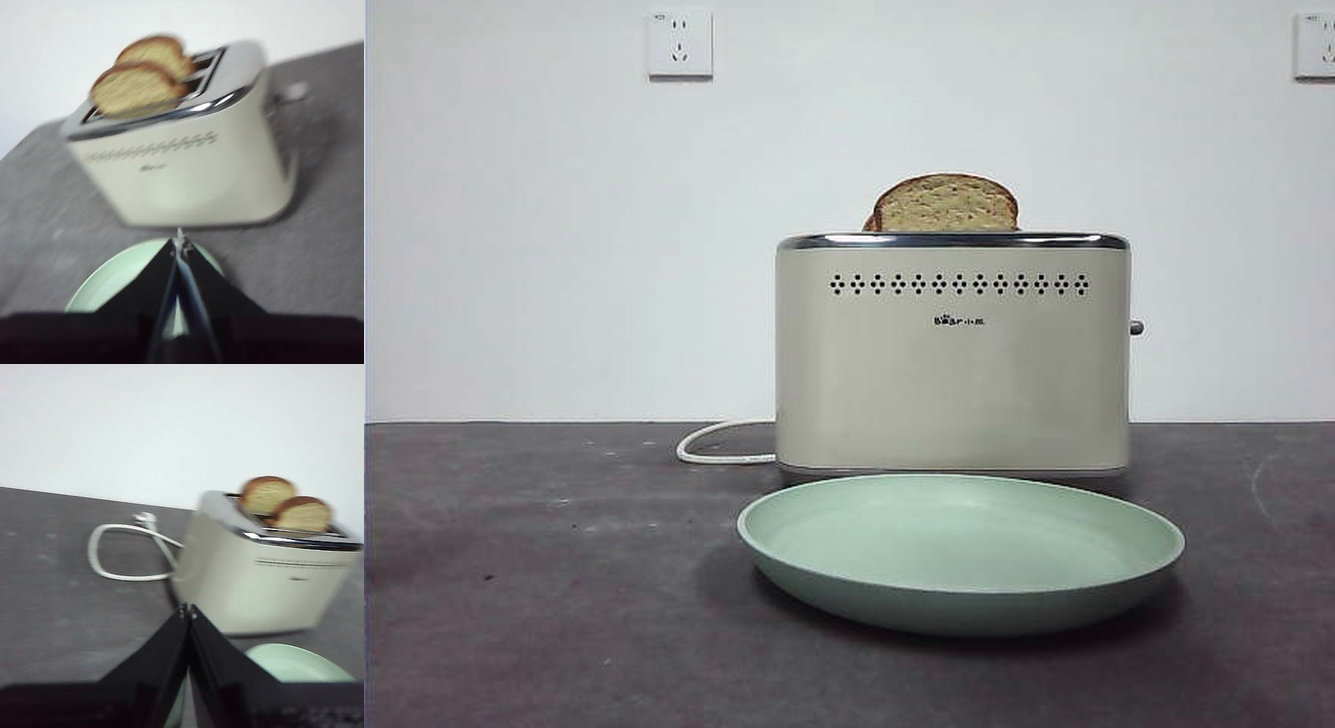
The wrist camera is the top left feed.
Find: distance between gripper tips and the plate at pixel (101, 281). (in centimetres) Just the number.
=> 31.8
